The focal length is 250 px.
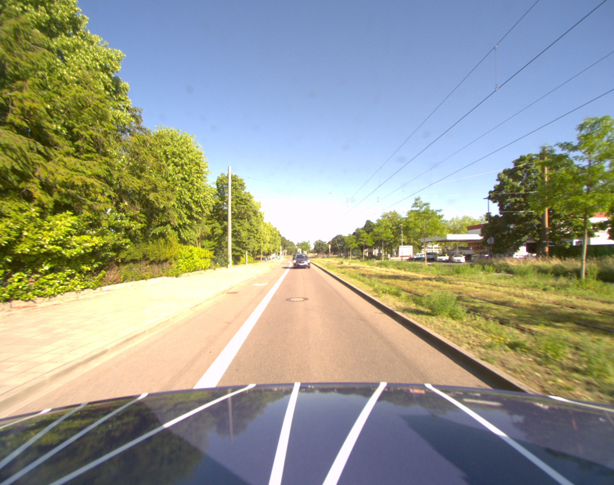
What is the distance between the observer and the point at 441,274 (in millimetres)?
18372

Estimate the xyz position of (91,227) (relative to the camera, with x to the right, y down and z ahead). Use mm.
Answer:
(-7500, -510, 8574)

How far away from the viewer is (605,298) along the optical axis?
29.5ft

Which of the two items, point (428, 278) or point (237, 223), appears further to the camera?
point (237, 223)

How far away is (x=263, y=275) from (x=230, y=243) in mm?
7444

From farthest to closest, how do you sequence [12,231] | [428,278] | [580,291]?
[428,278] → [580,291] → [12,231]

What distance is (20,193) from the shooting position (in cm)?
726

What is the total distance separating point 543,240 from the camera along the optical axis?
2592cm

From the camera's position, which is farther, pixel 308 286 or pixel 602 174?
pixel 308 286

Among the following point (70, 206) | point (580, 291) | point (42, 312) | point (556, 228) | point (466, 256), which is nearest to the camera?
point (42, 312)

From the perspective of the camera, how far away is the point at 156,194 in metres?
9.93

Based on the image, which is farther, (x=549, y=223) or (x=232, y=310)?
(x=549, y=223)

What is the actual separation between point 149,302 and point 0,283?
3363 millimetres

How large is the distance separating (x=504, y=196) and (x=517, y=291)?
2360 centimetres

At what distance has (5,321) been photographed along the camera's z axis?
557 cm

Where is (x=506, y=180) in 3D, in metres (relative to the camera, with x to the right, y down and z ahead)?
(22.27, -6.87, 29.85)

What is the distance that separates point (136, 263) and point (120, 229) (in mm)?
2460

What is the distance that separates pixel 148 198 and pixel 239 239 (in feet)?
69.0

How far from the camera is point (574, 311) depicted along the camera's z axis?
734 centimetres

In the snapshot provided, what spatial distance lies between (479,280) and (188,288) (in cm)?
1497

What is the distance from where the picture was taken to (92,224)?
887cm

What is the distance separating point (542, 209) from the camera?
1167 centimetres

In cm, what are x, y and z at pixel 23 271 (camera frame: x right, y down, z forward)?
(-771, 79, 656)
